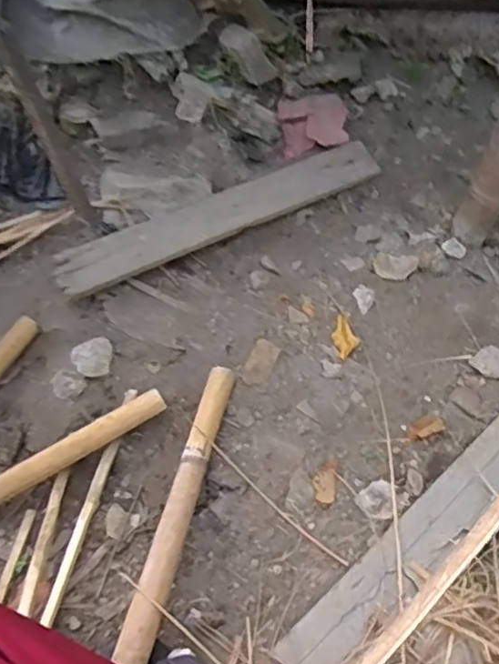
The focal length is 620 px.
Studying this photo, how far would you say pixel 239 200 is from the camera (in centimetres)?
114.2

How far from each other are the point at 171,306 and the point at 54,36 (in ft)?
1.907

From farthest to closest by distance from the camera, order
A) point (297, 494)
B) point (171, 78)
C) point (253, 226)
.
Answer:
point (171, 78)
point (253, 226)
point (297, 494)

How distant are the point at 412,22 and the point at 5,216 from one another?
2.881 feet

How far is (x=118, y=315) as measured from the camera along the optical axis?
1066 mm

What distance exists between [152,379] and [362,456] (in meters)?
0.349

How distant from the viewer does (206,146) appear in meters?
1.216

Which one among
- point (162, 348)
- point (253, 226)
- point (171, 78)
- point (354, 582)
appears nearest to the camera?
point (354, 582)

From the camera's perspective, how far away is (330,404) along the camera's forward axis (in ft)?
3.100

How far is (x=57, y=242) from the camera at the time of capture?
1.161m

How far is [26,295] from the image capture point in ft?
3.594

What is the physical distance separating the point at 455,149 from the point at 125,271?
25.60 inches

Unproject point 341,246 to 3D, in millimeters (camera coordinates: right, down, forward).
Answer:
(167, -150, 1098)

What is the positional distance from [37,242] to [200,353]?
1.266ft

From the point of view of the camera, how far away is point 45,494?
0.921 meters

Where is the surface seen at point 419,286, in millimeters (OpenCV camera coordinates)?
(294, -76, 1044)

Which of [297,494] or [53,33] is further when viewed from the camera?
[53,33]

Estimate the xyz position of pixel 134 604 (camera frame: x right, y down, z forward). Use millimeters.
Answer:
(-141, 339, 759)

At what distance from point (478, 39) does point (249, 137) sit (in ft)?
1.577

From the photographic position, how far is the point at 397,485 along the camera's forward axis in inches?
33.87

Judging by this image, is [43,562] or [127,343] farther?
[127,343]

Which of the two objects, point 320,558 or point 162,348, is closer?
point 320,558

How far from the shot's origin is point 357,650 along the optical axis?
0.736 metres
